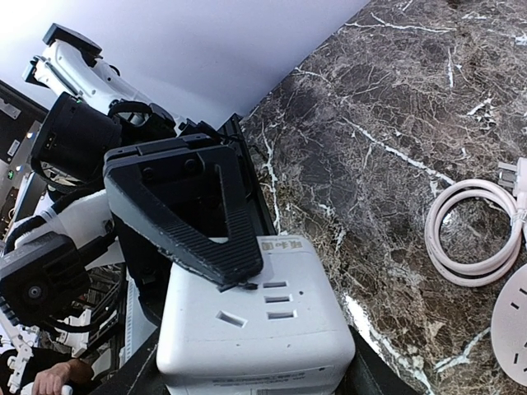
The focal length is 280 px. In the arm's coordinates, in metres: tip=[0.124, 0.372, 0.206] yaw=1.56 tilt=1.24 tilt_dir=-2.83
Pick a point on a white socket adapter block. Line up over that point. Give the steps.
White socket adapter block: pixel (278, 337)
Going straight down, the gripper lands at: (404, 352)
Error right in the picture ≈ 0.024 m, after correcting for the viewing angle (in raw pixels, the point is left of the landing spot)
Error up in the picture ≈ -0.004 m
Picture right, in the arm's axes = (cos(yaw), sin(yaw)) = (cos(1.56), sin(1.56)) = (0.011, 1.000)
Picture up, in the arm's axes = (-sin(yaw), cos(yaw)) = (-1.000, 0.011)
Move = error right · picture right + error up · picture up = 0.024 · (0.011, 1.000) + (-0.004) · (-1.000, 0.011) = (0.004, 0.024) m
Goal = tip + move = (0.124, 0.372) + (0.004, 0.024) = (0.128, 0.396) m
Distance to move = √(0.004² + 0.024²) = 0.024 m
Lined up before the move (within 0.02 m)? 0.024 ≥ 0.02, so no
